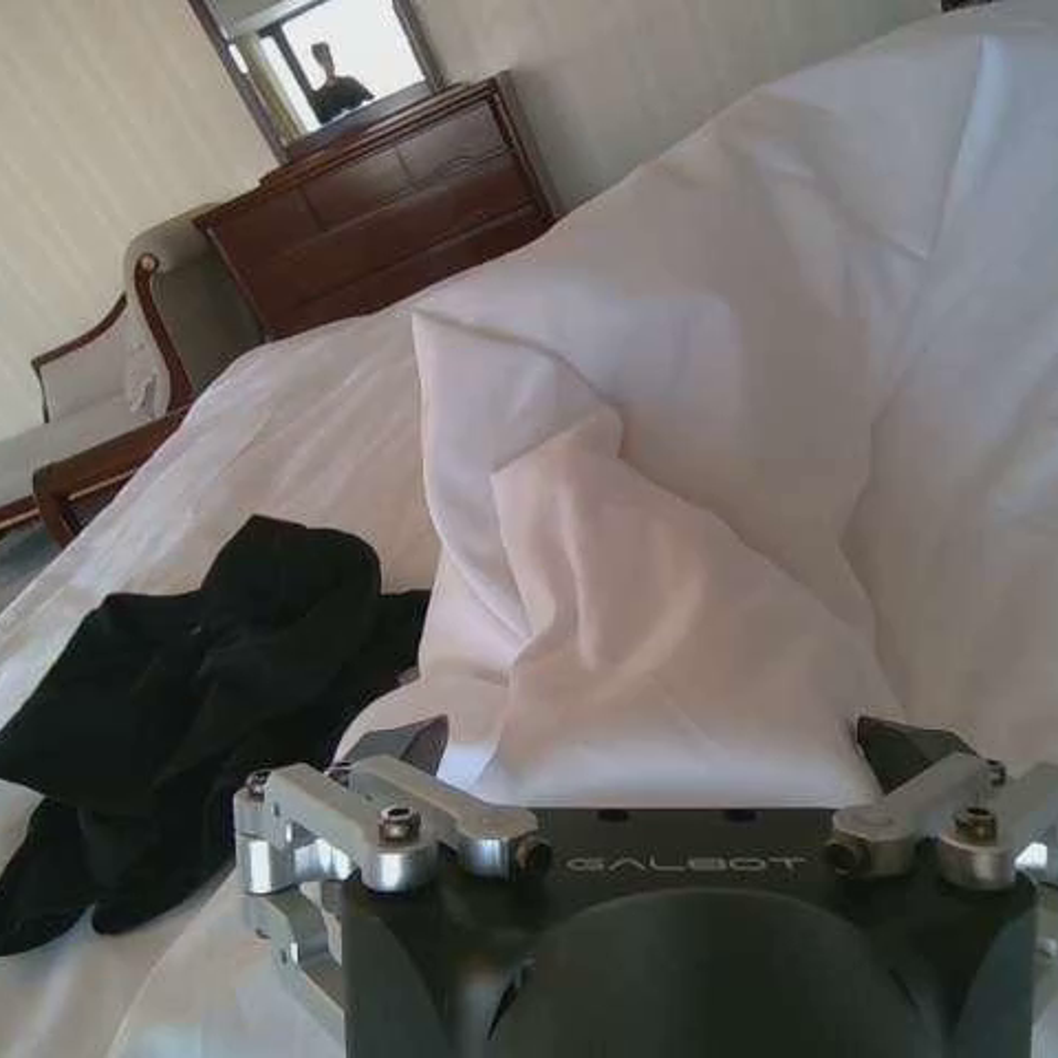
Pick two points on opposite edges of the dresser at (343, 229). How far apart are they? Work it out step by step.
Actual size ~ 111.7 cm
Endpoints: (234, 278), (528, 148)
Apparent size = sqrt((528 - 234)**2 + (278 - 148)**2) = 321 px
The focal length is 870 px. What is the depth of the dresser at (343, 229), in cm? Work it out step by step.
Depth = focal length * actual size / apparent size = 870 * 111.7 / 321 = 302.7 cm
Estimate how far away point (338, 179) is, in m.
2.854
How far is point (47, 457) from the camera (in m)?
3.090
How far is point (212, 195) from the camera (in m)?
3.301
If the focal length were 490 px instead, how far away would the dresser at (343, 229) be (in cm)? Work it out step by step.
Depth = focal length * actual size / apparent size = 490 * 111.7 / 321 = 170.5 cm
